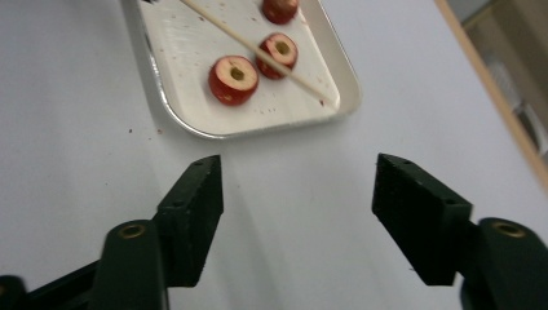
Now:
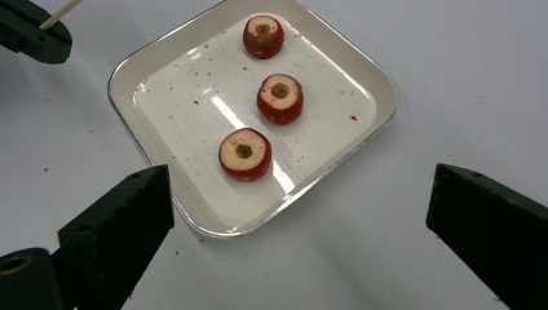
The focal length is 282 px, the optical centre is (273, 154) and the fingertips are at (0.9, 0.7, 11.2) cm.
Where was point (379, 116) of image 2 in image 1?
[340, 110]
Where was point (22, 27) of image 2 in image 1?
out of view
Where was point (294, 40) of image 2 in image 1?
[299, 24]
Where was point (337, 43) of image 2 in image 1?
[333, 44]
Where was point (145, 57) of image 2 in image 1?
out of view
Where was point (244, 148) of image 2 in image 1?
[237, 72]
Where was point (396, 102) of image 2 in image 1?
[357, 105]
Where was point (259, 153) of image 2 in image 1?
[249, 81]
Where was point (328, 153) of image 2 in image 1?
[295, 117]
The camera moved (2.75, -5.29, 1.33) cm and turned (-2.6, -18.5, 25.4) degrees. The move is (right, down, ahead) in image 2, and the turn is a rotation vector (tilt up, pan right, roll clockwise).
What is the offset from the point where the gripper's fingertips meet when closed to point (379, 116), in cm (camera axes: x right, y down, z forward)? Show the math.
Match in image 1: (340, 110)
Lens distortion: small
Without the rotation = (340, 110) rotated by (2.6, 18.5, -25.4) degrees = (412, 41)
Parallax in y = 41 - 116 = -75 px
Pixels from centre = 41 - 154 = -113 px
Depth = (focal length * move down - pixels from centre * move ahead) / parallax = (282 * (-5.29) - (-113) * 1.33) / (-75) = (-1491.78 - (-150.29)) / (-75) = -1341.49 / (-75) = 17.9 cm
Right of the camera = (x - centre x) * depth / focal length = (379 - 273) * 17.9 / 282 = 6.7 cm
Down from the camera = (y - centre y) * depth / focal length = (116 - 154) * 17.9 / 282 = -2.4 cm
Offset = (right, down, depth) - fingertips = (6.7, -2.4, 17.9) - (0.9, 0.7, 11.2) = (5.8, -3.1, 6.7) cm
Between the fingers? no
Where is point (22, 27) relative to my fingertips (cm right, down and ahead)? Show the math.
Match in image 1: out of view, so can't triangulate
Depth by eye ~ 14.5 cm
Right of the camera = (x - centre x) * depth / focal length = (22 - 273) * 14.5 / 282 = -12.9 cm
Down from the camera = (y - centre y) * depth / focal length = (27 - 154) * 14.5 / 282 = -6.5 cm
Offset = (right, down, depth) - fingertips = (-12.9, -6.5, 14.5) - (0.9, 0.7, 11.2) = (-13.8, -7.2, 3.3) cm
Between the fingers? no
